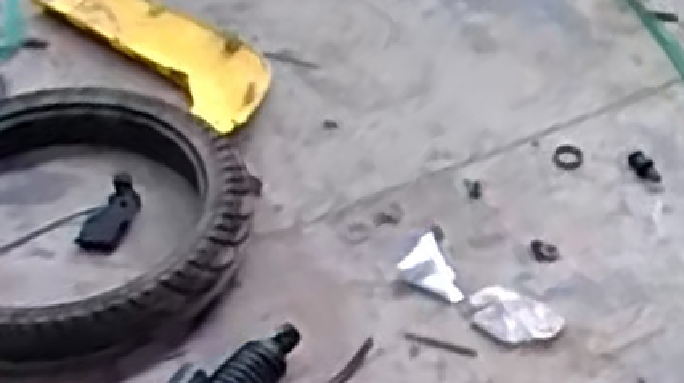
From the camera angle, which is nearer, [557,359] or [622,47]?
[557,359]

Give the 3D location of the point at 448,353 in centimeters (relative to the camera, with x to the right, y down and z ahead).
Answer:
(9.1, 13.9, 107.1)

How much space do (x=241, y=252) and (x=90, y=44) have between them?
381 mm

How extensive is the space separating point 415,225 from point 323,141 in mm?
148

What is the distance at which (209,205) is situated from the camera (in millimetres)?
1103

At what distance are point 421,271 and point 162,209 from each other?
256mm

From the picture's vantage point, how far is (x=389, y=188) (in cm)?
121.6

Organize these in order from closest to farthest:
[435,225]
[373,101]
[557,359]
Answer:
[557,359] → [435,225] → [373,101]

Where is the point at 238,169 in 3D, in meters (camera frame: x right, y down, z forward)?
(-0.099, -0.022, 1.175)

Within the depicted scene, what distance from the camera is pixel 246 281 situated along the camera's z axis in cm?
111.5

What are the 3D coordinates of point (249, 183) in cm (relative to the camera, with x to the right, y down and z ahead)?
(-8.8, -0.8, 117.6)

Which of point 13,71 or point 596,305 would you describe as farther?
point 13,71

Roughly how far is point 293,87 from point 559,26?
1.075 ft

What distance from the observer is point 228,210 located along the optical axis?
111.1 cm

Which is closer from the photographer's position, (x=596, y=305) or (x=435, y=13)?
(x=596, y=305)

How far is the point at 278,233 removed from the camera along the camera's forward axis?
117.0 centimetres

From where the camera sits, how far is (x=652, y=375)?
105.6 cm

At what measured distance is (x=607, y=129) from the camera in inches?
50.60

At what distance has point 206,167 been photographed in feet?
3.783

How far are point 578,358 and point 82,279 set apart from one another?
44.9cm

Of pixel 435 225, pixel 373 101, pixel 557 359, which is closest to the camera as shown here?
pixel 557 359

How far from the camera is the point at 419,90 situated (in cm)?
132.4

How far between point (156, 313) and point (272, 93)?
12.73 inches
